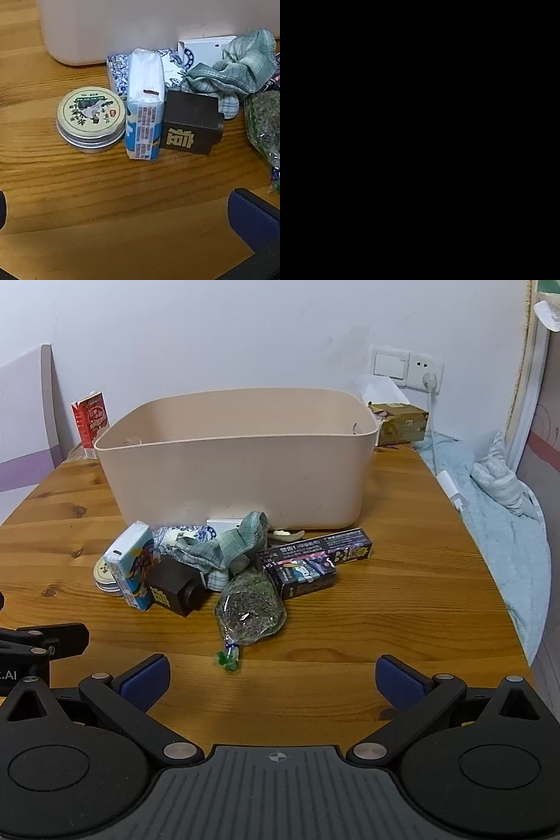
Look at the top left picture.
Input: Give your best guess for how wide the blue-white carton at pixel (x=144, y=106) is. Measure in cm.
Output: 2.2 centimetres.
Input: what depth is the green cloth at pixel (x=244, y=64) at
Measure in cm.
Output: 23.8 centimetres.
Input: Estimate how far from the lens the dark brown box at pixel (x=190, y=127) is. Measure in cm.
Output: 23.6 centimetres.
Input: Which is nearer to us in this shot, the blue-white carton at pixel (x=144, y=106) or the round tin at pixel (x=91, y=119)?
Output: The blue-white carton.
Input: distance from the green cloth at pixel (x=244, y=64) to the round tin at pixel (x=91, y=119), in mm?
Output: 117 millimetres.
